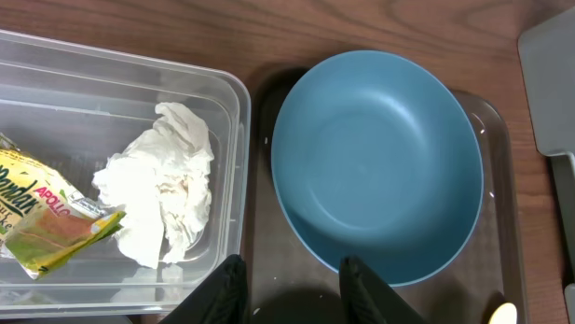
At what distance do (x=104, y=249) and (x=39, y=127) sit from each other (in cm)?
10.9

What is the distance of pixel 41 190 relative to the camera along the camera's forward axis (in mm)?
213

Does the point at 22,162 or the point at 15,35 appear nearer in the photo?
the point at 15,35

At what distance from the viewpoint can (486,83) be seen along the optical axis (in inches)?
14.53

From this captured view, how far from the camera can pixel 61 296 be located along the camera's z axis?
0.490 feet

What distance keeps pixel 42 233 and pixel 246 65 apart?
207 mm

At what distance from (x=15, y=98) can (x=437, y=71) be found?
0.408 meters

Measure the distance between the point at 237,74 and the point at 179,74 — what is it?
0.394 feet

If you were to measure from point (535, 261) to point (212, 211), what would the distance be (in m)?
0.366

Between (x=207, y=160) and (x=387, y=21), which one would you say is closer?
(x=207, y=160)

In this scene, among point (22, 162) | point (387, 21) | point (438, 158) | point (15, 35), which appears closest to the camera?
point (15, 35)

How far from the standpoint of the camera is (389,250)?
280 millimetres

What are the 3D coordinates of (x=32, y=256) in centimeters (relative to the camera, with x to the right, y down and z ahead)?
(-14.4, 5.3, 17.1)

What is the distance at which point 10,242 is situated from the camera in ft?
0.589

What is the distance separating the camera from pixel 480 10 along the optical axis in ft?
1.274

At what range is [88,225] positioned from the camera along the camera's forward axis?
198 mm

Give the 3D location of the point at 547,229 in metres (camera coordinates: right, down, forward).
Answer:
(0.311, 0.080, 0.354)

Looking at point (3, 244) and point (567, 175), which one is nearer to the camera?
point (3, 244)

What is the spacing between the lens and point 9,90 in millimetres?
234

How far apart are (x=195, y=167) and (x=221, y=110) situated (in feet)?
0.141

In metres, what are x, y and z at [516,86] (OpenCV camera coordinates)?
(0.294, -0.097, 0.381)

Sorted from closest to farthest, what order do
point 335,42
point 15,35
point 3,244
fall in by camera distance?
point 15,35, point 3,244, point 335,42

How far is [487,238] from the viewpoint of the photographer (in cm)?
32.7
